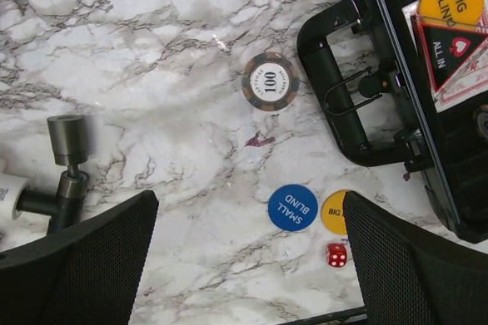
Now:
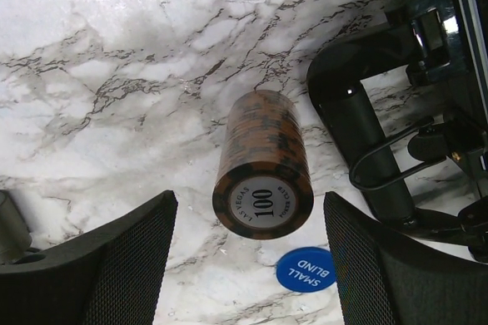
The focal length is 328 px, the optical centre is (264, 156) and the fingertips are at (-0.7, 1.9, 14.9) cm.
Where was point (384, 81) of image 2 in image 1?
[343, 52]
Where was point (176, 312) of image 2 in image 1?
[181, 252]
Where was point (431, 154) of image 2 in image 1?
[372, 89]
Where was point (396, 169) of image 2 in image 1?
[351, 104]
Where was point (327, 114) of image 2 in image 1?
[308, 63]
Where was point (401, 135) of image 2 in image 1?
[353, 77]
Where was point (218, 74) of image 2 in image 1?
[243, 40]
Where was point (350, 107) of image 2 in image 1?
[321, 57]
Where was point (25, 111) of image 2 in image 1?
[116, 55]
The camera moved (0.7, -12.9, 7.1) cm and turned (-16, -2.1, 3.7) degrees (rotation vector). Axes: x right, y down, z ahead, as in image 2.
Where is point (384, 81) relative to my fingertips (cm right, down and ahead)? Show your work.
Same point in image 1: (343, 52)
Lens distortion: small
With the camera's turn undone = (343, 52) rotated by (16, 2.1, -3.7) degrees = (357, -70)
Shift in y = -70 − 81 = -151 px
Pixels from centre = -70 − 156 = -226 px
Depth = (focal length × move down − pixels from centre × move ahead) ÷ shift = (328 × (-12.9) − (-226) × 7.1) ÷ (-151) = (-4231.2 − (-1604.6)) ÷ (-151) = -2626.6 ÷ (-151) = 17.4 cm
Right of the camera = (x − centre x) × depth ÷ focal length = (384 − 264) × 17.4 ÷ 328 = 6.4 cm
Down from the camera = (y − centre y) × depth ÷ focal length = (81 − 156) × 17.4 ÷ 328 = -4.0 cm
From the fingertips = (right, down, depth) − fingertips = (6.4, -4.0, 17.4) − (-0.7, 1.9, 14.9) = (7.1, -5.9, 2.5) cm
If I closed now, would that point be between the fingertips? no
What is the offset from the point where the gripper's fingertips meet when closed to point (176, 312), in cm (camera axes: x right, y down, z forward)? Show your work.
Same point in image 1: (181, 252)
Lens distortion: small
With the camera's turn undone = (181, 252) rotated by (16, 2.1, -3.7) degrees = (200, 162)
Shift in y = 162 − 312 = -150 px
Pixels from centre = 162 − 156 = 6 px
Depth = (focal length × move down − pixels from centre × move ahead) ÷ shift = (328 × (-12.9) − 6 × 7.1) ÷ (-150) = (-4231.2 − 42.6) ÷ (-150) = -4273.8 ÷ (-150) = 28.5 cm
Right of the camera ≈ -7.8 cm
Down from the camera ≈ 13.7 cm
From the fingertips = (right, down, depth) − fingertips = (-7.8, 13.7, 28.5) − (-0.7, 1.9, 14.9) = (-7.1, 11.8, 13.6) cm
If I closed now, would that point be between the fingertips? no
